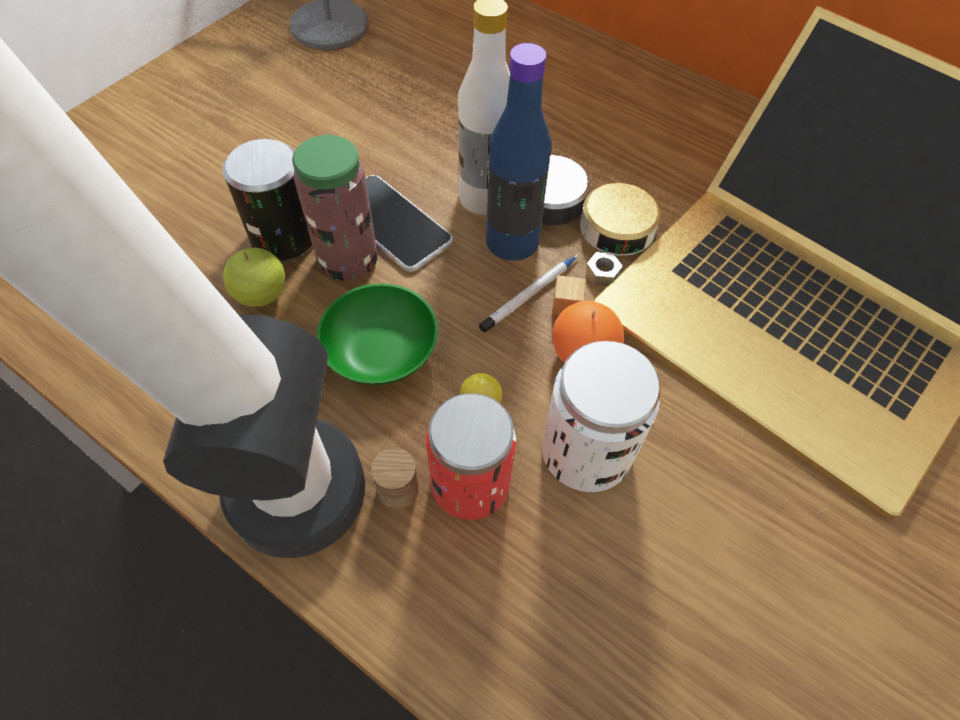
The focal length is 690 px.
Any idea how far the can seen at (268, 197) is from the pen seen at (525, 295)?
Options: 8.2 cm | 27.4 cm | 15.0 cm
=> 27.4 cm
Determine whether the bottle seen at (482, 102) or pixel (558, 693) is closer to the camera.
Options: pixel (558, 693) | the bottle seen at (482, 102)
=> pixel (558, 693)
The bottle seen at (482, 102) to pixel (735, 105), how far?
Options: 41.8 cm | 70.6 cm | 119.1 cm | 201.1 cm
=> 41.8 cm
